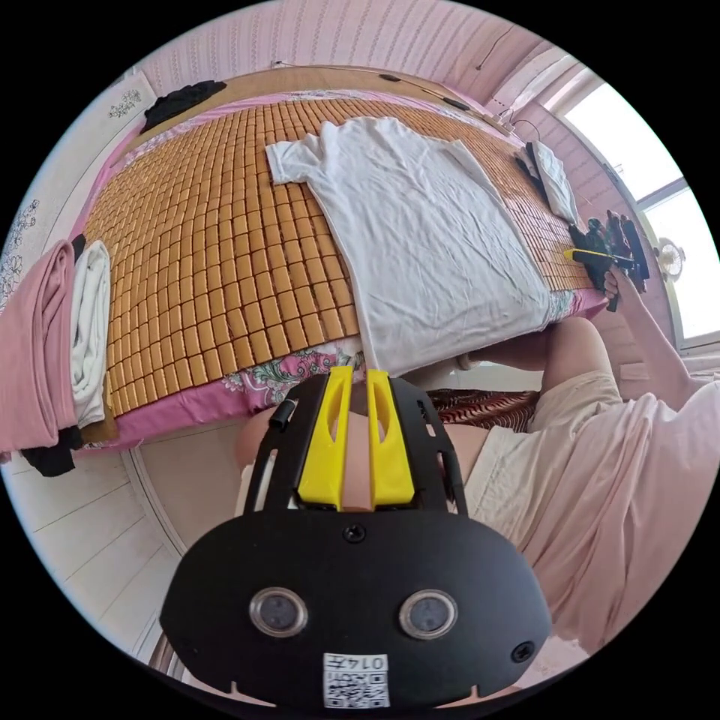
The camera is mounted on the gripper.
From the camera's viewpoint, the farther of the surface at <346, 209> and the surface at <191, 292> is the surface at <346, 209>.
Seen from the camera, the surface at <547, 311> lies further off than the surface at <175, 354> by about 17.3 centimeters.
In camera coordinates, the surface at <409, 413> has a depth of 8.9 centimeters.
The z-distance from the camera to the surface at <431, 249> is 31.1 centimeters.
In camera coordinates, the surface at <318, 550> has a depth of 4.1 centimeters.
